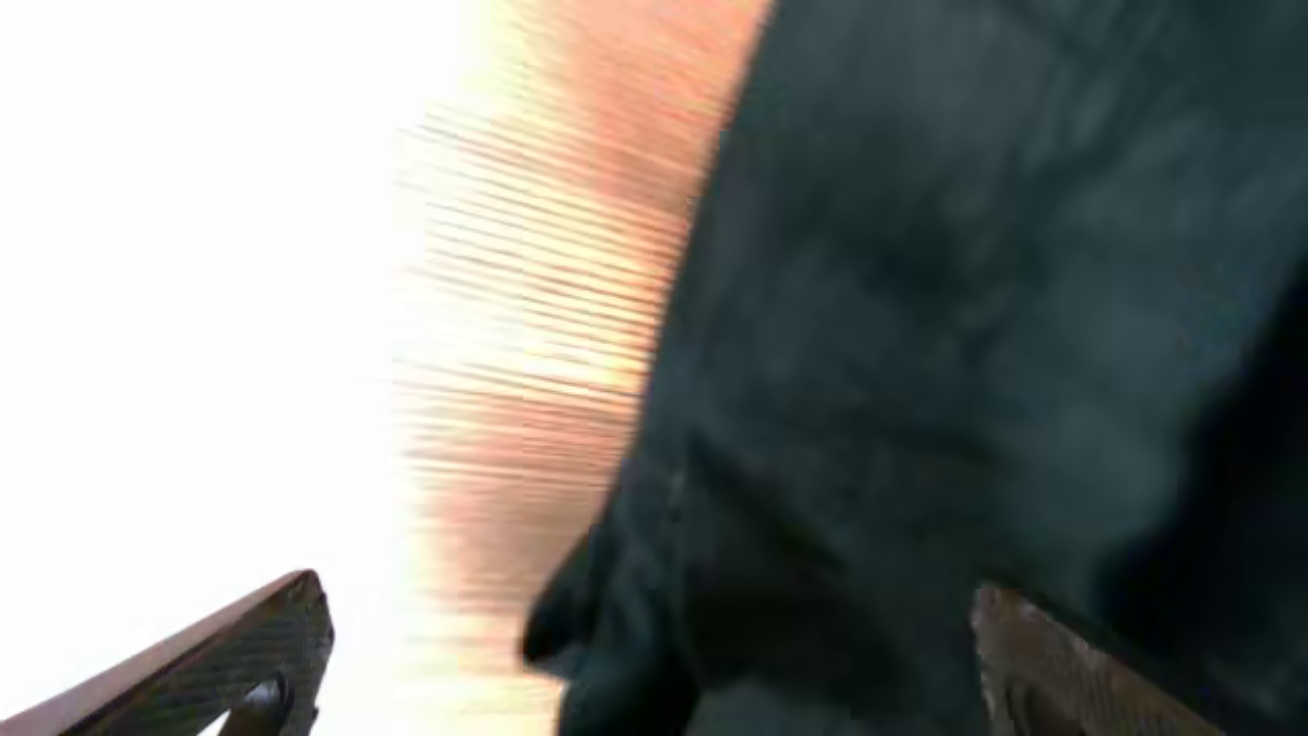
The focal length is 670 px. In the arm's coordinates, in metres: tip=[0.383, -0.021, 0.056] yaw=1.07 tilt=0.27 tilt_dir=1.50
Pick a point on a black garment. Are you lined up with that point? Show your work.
Black garment: pixel (977, 375)
Where the gripper would land: (579, 413)
Error right in the picture ≈ 0.114 m
Error up in the picture ≈ 0.001 m
Picture right, in the arm's axes = (cos(yaw), sin(yaw)) = (cos(1.07), sin(1.07)) = (0.480, 0.877)
Picture up, in the arm's axes = (-sin(yaw), cos(yaw)) = (-0.877, 0.480)
Move = error right × picture right + error up × picture up = 0.114 × (0.480, 0.877) + 0.001 × (-0.877, 0.480) = (0.054, 0.100) m
Goal = tip + move = (0.383, -0.021) + (0.054, 0.100) = (0.437, 0.079) m
Distance to move = √(0.054² + 0.100²) = 0.114 m
Lined up (within 0.02 m)? 0.114 ≥ 0.02, so no
